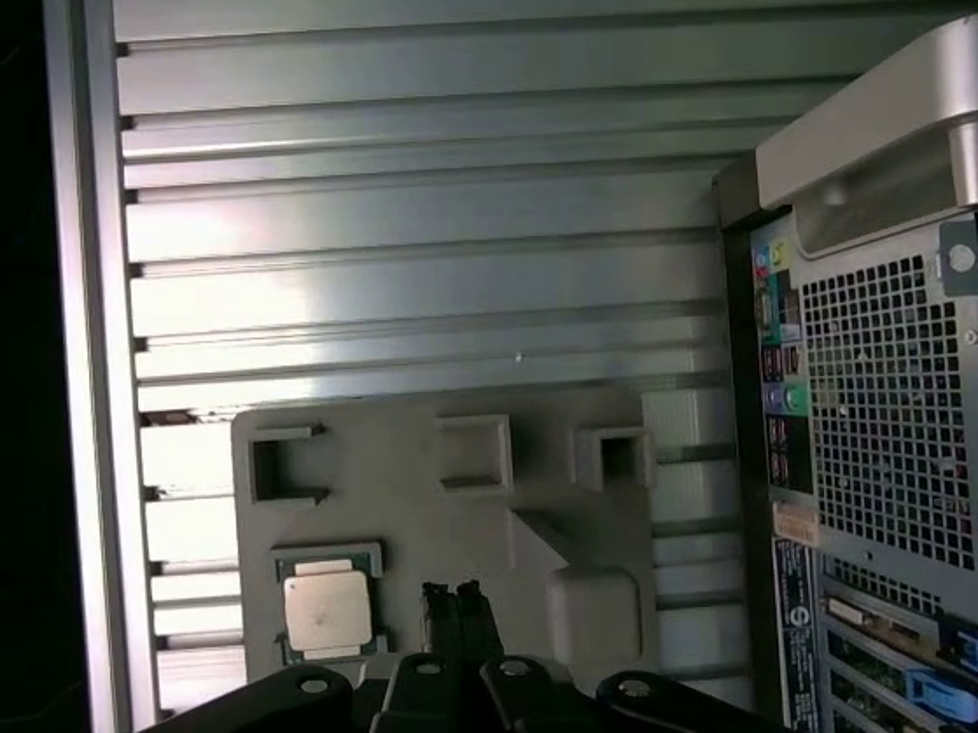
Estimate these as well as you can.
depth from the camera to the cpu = 13.7 inches.
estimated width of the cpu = 1.7 inches.
